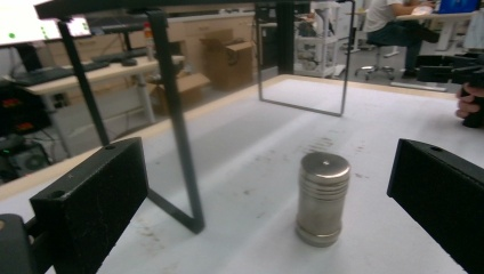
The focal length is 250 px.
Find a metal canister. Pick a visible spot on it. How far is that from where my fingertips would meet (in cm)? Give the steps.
Where the fingertips would meet: pixel (263, 154), depth ≈ 11.4 cm
Metal canister: pixel (324, 167), depth ≈ 19.9 cm
Ahead = object depth - fingertip depth = 19.9 - 11.4 = 8.5 cm
Right of the fingertips ≈ 5.7 cm
Down from the fingertips ≈ 1.6 cm
Distance = √(ahead² + right² + down²) = √(8.5² + 5.7² + 1.6²) = 10.4 cm
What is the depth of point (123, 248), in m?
0.240
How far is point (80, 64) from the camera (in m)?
0.303
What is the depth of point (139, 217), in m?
0.275
